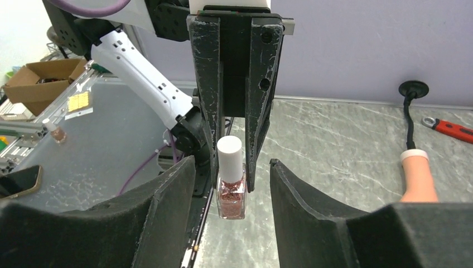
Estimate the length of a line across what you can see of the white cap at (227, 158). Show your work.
Physical size ≈ 1.5 cm
Opposite edges: (219, 159), (242, 158)
Size in the image = √((242 - 219)² + (159 - 158)²) = 23 px
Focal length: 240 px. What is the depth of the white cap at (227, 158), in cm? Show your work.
Distance from the camera = focal length × physical size / size in the image = 240 × 1.5 / 23 = 15.7 cm
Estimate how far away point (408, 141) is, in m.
0.550
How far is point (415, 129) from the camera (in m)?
0.595
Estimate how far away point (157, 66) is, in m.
0.771
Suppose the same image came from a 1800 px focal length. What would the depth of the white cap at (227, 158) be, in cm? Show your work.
Distance from the camera = focal length × physical size / size in the image = 1800 × 1.5 / 23 = 117.4 cm
